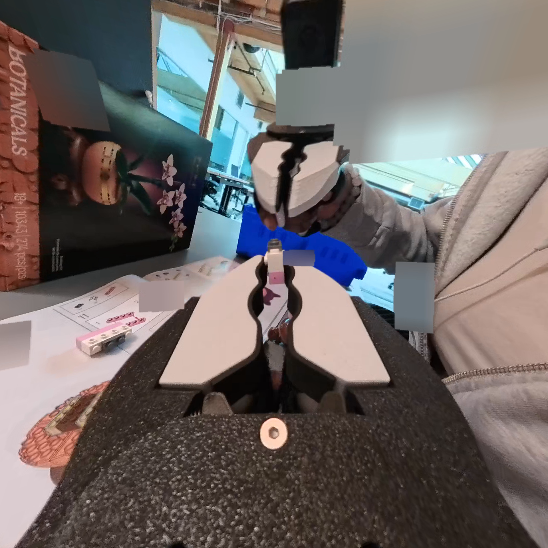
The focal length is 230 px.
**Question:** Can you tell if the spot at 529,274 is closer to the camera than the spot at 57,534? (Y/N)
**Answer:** N

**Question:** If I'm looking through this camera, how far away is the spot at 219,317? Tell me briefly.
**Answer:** 8.5 cm from the camera.

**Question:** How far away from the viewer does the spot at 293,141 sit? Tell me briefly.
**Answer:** 20.0 cm.

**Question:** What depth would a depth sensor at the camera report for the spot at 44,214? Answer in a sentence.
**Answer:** The spot at 44,214 sits about 20.2 cm away.

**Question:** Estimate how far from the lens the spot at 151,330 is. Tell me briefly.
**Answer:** 21.1 cm, roughly.

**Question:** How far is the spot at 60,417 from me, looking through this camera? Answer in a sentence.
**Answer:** Its depth is about 13.0 cm.

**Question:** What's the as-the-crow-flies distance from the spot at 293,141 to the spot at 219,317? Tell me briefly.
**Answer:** approx 17.9 cm

